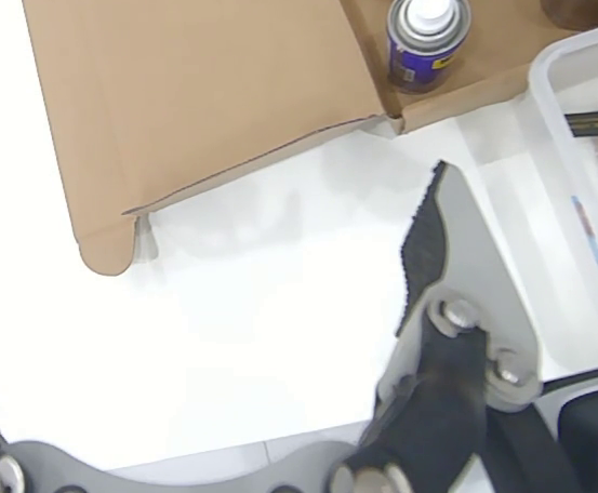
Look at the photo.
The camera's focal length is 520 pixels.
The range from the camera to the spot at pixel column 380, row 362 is 15.7 inches.
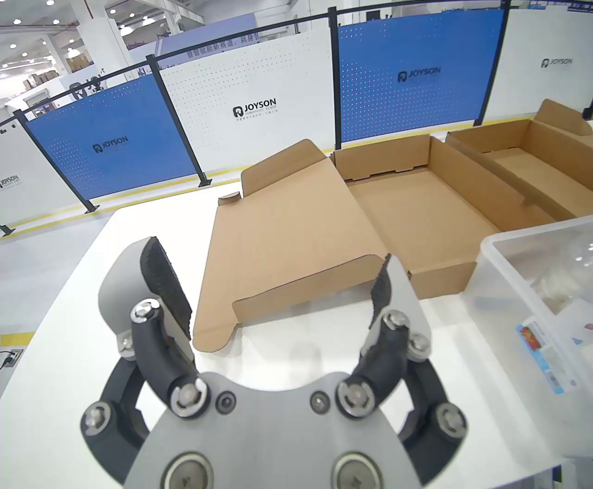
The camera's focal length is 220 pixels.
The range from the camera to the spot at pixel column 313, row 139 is 88.8 inches.
